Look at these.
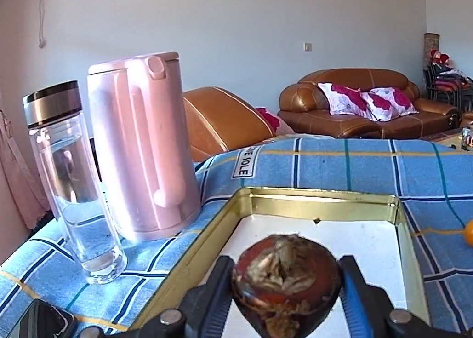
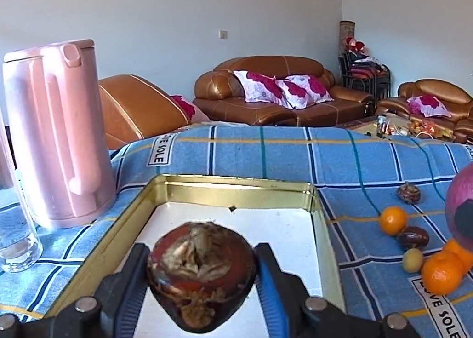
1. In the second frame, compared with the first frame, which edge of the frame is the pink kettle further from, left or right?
right
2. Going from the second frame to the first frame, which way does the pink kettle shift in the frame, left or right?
right
